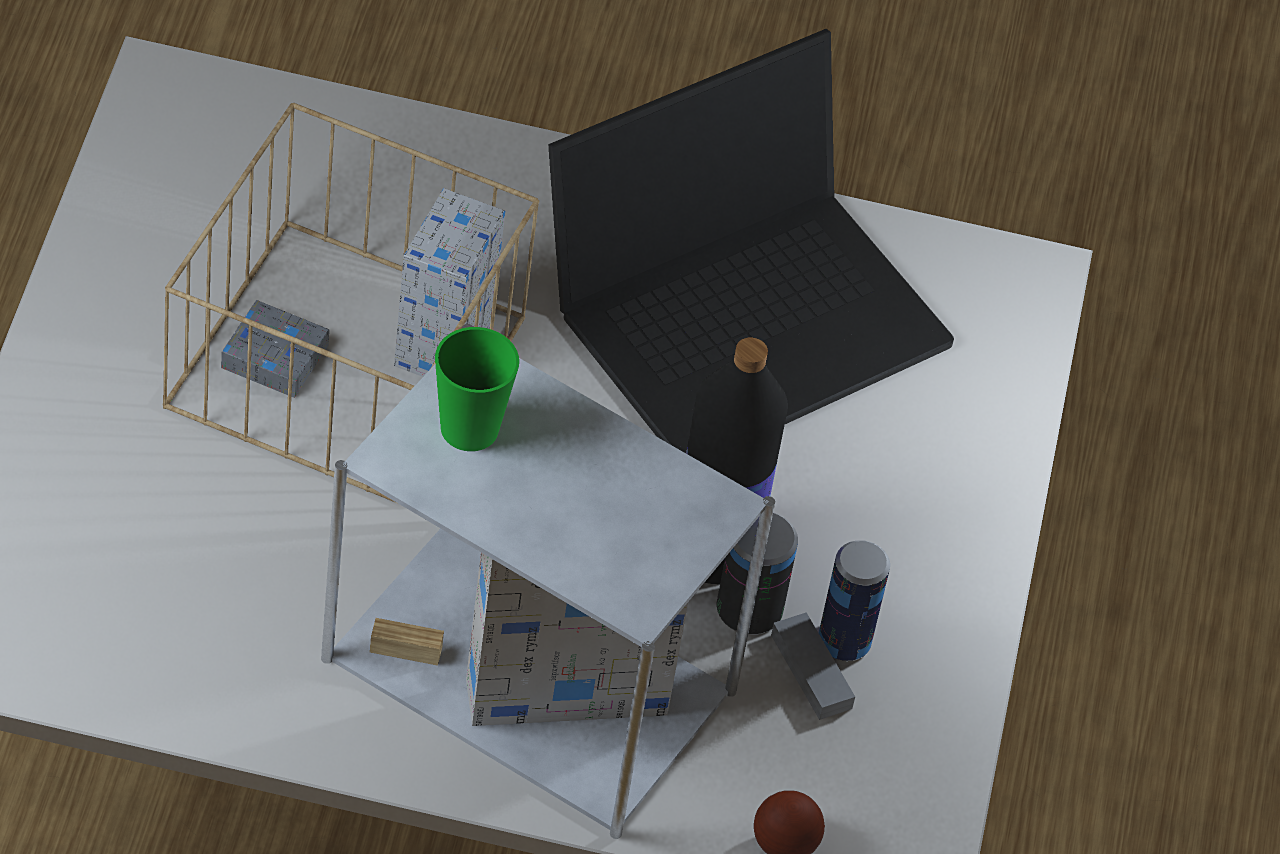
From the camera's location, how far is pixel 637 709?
152.25 inches

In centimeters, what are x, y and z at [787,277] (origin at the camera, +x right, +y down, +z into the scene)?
(15.4, -15.6, 447.2)

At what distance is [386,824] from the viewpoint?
16.702 feet

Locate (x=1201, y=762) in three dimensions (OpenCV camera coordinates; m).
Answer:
(0.689, 0.412, 5.265)

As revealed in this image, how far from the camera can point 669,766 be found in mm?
4089

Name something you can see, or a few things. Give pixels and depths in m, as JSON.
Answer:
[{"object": "box", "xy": [446, 276], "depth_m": 4.225}, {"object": "block", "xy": [813, 666], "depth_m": 4.155}]

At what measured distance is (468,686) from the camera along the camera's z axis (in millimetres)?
4103

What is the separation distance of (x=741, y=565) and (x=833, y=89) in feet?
6.22

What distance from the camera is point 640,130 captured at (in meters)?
4.34

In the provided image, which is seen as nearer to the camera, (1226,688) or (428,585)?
(428,585)

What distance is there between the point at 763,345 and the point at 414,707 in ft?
1.58

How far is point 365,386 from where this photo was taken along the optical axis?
14.245 ft

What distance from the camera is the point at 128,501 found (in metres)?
4.22

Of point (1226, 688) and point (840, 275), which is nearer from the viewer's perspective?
point (840, 275)

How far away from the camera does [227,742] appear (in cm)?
405.8

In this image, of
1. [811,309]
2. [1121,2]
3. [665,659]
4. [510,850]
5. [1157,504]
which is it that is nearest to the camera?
[665,659]

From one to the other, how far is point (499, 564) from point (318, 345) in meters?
0.53

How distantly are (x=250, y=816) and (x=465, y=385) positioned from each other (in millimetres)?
1292
